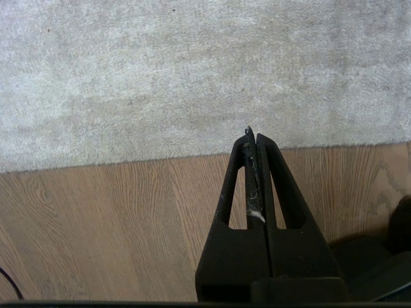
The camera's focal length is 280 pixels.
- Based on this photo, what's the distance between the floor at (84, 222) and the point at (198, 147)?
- Straight-line distance, the floor at (84, 222) to the point at (198, 147): 0.310 m.
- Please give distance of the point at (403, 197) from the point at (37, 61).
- The distance of the point at (403, 197) from the point at (37, 61) is about 0.701 m.
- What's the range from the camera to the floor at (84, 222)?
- The floor at (84, 222) appears at a camera distance of 0.613 m.
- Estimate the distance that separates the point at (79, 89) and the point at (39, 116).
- distance from the point at (79, 89) to the point at (39, 116) is roughly 0.096 m
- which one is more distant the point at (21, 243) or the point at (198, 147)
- As for the point at (21, 243) and the point at (198, 147), the farther away is the point at (21, 243).
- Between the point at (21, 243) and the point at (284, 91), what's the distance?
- The direct distance between the point at (21, 243) and the point at (284, 91) works out to 0.652 m.
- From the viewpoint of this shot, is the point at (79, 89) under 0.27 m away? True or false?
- False.
